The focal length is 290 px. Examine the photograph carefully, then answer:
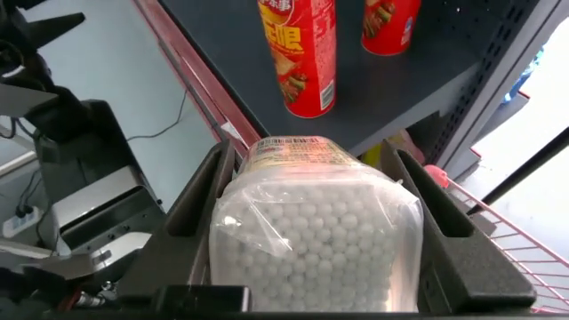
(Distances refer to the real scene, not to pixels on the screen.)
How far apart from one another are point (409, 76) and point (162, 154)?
55.30 inches

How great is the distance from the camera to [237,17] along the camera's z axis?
499mm

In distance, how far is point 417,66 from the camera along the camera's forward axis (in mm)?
378

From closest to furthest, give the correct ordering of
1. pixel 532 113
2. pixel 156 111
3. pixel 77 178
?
pixel 77 178, pixel 532 113, pixel 156 111

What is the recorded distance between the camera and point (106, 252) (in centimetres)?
42.1

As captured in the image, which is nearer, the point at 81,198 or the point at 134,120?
the point at 81,198

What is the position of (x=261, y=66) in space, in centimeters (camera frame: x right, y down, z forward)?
(-3.1, -14.2, 43.0)

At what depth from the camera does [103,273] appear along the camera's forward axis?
15.90 inches

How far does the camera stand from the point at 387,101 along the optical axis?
0.360 metres

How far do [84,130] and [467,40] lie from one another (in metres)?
0.628

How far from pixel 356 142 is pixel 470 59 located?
19.7 cm

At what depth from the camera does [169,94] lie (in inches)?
65.53

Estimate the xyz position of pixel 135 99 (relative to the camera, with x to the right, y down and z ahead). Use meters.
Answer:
(-0.867, -0.367, 1.696)

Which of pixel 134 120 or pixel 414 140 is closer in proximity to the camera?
pixel 414 140

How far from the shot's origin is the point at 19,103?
1.375 feet

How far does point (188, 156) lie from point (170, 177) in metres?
0.138

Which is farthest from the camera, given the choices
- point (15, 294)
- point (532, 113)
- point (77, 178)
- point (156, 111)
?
point (156, 111)

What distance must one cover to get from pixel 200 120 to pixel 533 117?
1610mm

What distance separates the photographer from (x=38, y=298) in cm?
30.6

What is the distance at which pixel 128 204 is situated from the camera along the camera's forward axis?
1.527ft

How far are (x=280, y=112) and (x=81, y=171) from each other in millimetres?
364

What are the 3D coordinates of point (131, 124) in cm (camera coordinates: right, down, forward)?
(-85.2, -20.5, 162.0)
